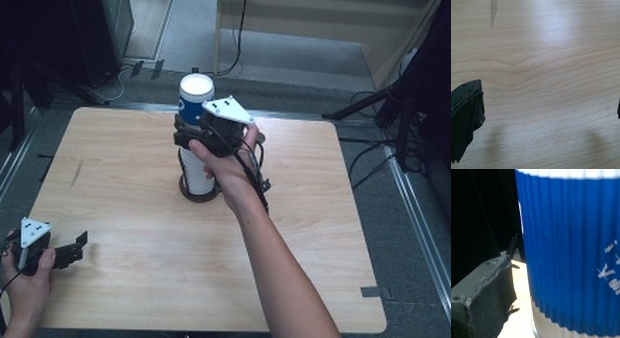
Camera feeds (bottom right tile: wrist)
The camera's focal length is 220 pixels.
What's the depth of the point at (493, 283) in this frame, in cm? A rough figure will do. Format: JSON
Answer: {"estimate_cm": 8}
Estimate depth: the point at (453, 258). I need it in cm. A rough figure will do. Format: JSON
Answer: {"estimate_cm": 119}
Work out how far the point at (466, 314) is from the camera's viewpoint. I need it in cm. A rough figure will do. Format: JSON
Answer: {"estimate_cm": 7}
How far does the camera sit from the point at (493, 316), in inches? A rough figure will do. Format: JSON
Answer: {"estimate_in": 3}
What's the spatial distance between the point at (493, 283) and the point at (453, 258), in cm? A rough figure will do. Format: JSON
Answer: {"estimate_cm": 117}
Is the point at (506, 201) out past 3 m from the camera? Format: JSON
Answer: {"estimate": false}
